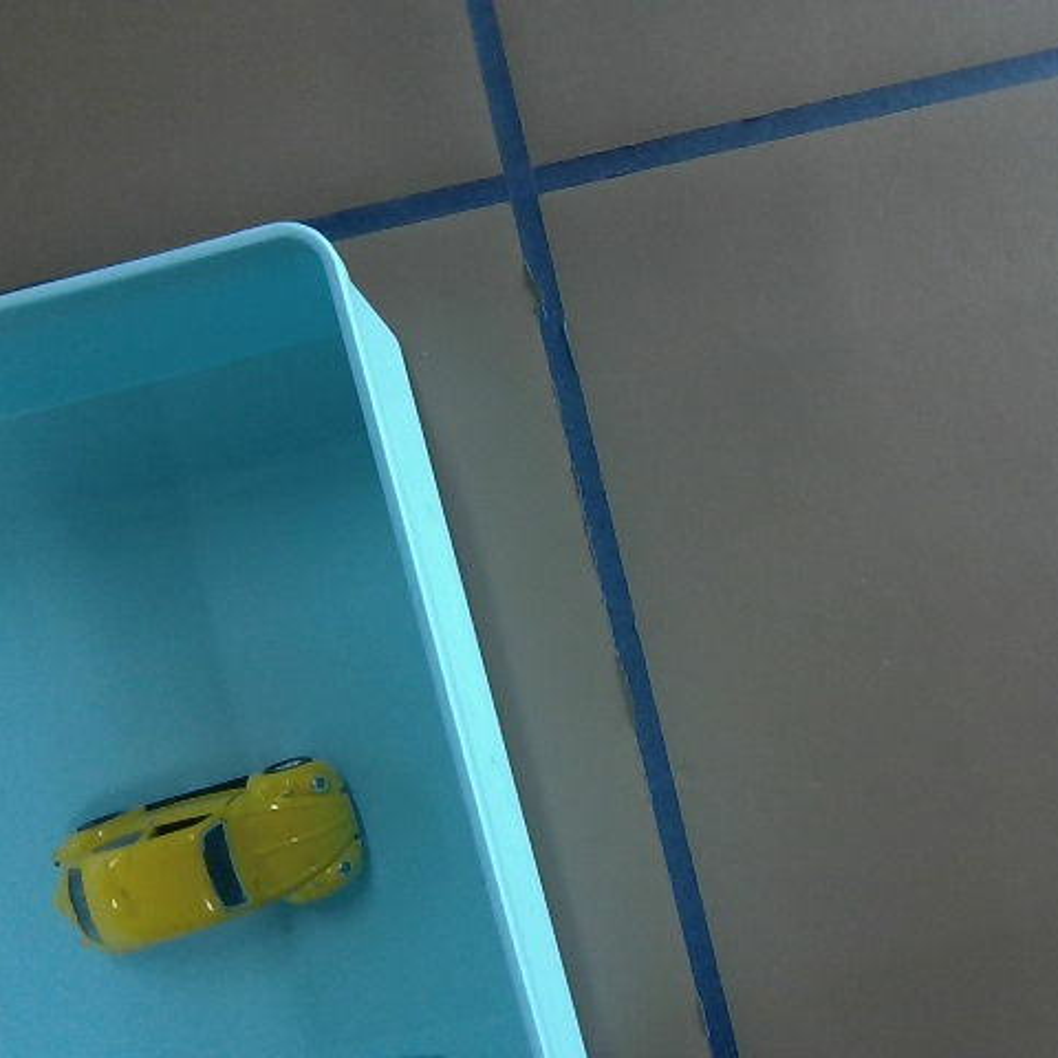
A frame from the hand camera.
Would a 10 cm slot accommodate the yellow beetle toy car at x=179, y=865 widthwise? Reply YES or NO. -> YES
